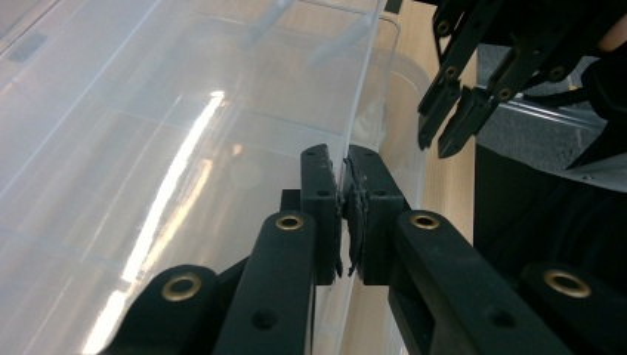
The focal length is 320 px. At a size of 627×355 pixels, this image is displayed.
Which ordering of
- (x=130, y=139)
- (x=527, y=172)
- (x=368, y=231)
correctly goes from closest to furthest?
1. (x=368, y=231)
2. (x=130, y=139)
3. (x=527, y=172)

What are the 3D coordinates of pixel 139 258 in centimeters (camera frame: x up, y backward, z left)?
(-6.1, -24.4, 13.3)

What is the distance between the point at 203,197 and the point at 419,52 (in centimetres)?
31.0

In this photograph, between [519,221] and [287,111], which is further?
[519,221]

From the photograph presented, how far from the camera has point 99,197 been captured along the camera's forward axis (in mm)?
258

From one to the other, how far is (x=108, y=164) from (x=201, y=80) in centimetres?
10.9

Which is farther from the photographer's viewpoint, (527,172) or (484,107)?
(527,172)

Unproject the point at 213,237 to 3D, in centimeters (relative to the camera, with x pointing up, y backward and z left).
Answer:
(-4.7, -25.5, 8.0)

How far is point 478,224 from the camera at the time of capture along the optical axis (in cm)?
35.9

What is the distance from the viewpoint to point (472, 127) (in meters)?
0.19

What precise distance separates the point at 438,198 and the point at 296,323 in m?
0.28

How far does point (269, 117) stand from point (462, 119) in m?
0.16

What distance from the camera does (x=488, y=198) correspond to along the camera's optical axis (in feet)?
1.23

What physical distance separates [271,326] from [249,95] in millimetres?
270

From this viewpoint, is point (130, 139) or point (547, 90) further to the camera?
point (547, 90)

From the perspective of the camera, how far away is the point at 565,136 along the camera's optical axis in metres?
1.12

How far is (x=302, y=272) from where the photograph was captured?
61 millimetres

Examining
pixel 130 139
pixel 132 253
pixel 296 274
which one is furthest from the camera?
pixel 130 139

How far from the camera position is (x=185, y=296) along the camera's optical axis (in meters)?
0.06

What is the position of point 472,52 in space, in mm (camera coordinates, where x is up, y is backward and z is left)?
(61, -155, -77)

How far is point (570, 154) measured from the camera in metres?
1.09

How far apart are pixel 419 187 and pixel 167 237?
19.2cm

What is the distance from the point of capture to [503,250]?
0.33 metres
